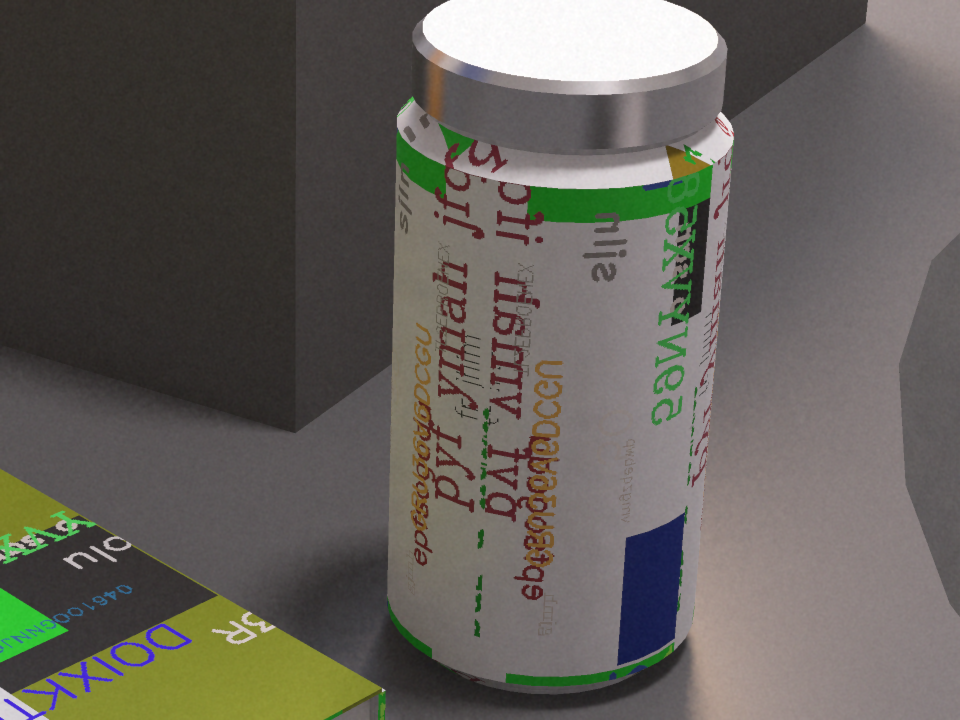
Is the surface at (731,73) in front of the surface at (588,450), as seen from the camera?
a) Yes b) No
b
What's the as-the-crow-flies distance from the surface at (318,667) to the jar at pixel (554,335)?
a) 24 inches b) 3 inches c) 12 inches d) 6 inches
b
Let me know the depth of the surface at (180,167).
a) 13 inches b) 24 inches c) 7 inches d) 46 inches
b
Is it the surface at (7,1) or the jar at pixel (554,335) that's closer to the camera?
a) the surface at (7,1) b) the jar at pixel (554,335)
b
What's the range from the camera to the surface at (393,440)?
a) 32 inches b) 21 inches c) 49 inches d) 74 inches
b
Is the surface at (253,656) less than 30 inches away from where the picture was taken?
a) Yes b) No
a
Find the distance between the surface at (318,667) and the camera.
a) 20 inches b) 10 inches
a
